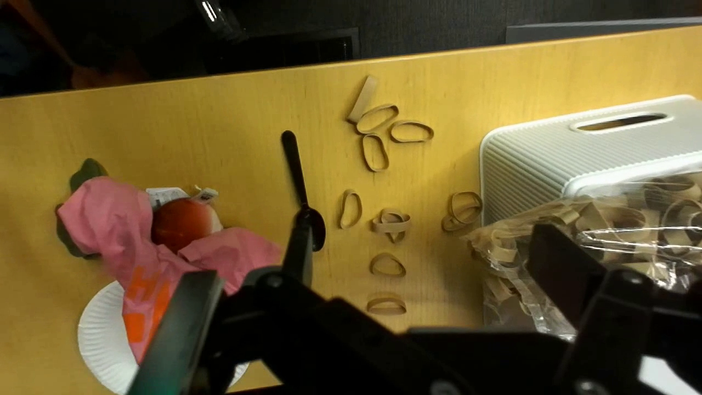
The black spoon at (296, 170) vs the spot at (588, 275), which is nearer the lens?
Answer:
The spot at (588, 275)
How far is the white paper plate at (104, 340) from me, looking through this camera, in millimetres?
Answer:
About 538mm
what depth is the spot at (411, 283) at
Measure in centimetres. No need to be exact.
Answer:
About 57cm
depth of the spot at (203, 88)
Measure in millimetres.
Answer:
About 445mm
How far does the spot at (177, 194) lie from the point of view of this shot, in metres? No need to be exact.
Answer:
About 0.48m
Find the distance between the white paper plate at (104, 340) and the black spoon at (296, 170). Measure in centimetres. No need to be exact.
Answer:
About 35cm
